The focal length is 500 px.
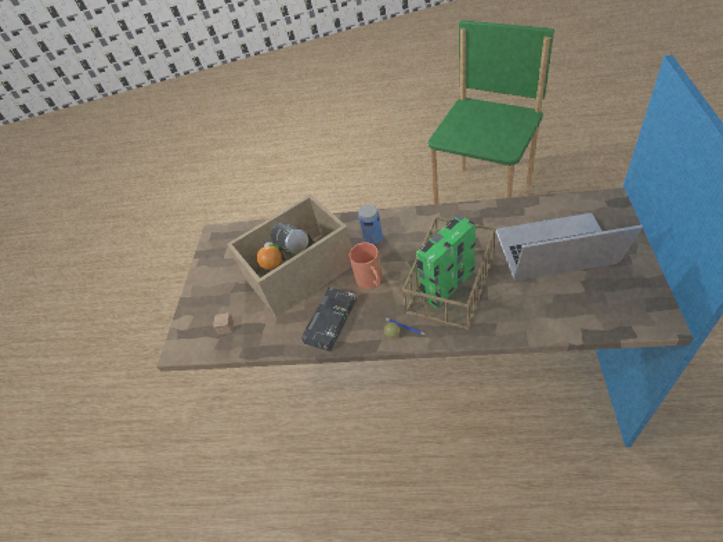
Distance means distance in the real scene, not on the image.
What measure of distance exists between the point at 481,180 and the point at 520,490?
1.652m

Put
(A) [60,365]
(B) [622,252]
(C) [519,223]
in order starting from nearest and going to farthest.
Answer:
(B) [622,252] → (C) [519,223] → (A) [60,365]

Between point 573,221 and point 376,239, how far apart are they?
0.613 metres

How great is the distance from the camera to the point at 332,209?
2.825m

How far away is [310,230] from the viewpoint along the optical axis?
1.637m

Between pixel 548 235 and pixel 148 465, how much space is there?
176.0 centimetres

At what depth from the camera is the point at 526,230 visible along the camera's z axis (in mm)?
1536

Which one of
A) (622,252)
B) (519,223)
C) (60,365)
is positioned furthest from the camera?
(60,365)

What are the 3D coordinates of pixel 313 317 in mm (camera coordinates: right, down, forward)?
(-137, 131, 1422)

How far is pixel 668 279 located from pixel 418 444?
1.054 metres

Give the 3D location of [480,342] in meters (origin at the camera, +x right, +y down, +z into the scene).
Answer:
(0.319, 0.190, 1.328)

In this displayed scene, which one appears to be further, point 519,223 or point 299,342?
point 519,223

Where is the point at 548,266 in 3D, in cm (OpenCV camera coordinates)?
(52.1, -1.4, 137.5)

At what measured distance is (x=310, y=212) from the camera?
5.219 ft

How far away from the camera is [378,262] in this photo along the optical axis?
1447mm

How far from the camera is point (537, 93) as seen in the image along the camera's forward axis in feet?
7.522

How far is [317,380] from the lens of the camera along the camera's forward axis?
2.149 metres

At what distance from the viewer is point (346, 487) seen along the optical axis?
1850mm

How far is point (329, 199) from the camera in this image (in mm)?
2881

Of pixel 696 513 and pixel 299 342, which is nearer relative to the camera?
pixel 299 342

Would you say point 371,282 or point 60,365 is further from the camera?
point 60,365

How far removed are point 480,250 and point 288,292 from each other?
23.42 inches

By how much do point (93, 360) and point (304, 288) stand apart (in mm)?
1493
